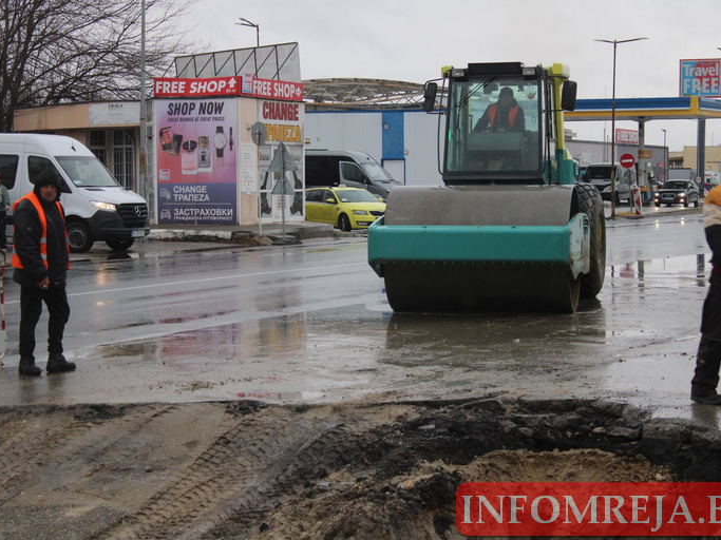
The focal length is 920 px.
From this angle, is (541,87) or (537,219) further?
(541,87)

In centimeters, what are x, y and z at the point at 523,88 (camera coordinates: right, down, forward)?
(210, -235, 1188)

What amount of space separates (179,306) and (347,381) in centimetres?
541

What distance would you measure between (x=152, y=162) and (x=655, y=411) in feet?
82.9

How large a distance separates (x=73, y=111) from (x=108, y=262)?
1411 cm

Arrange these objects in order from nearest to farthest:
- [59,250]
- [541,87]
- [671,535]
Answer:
[671,535] → [59,250] → [541,87]

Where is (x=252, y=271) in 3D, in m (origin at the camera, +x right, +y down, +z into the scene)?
(-1.94, 0.03, 16.64)

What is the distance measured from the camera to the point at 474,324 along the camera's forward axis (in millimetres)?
10100

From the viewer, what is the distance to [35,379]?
24.8ft

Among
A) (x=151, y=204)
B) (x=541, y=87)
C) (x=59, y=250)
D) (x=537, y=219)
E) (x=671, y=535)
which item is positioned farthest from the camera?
(x=151, y=204)

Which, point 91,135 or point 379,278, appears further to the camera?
point 91,135

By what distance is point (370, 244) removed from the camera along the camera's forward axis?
10171 millimetres

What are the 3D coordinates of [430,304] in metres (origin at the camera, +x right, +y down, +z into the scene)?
(0.82, 0.40, 10.81)

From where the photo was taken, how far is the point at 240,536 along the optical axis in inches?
175

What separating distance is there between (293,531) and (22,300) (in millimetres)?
4476

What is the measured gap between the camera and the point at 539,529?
4.36m

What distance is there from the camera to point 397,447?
5.29 meters

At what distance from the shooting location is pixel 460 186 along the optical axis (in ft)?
36.9

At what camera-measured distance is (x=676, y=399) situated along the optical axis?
20.4 feet

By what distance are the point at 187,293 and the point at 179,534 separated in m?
9.09

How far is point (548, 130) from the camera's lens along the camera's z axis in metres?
11.7

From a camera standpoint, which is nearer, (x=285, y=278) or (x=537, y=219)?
(x=537, y=219)

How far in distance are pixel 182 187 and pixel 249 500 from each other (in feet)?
81.2
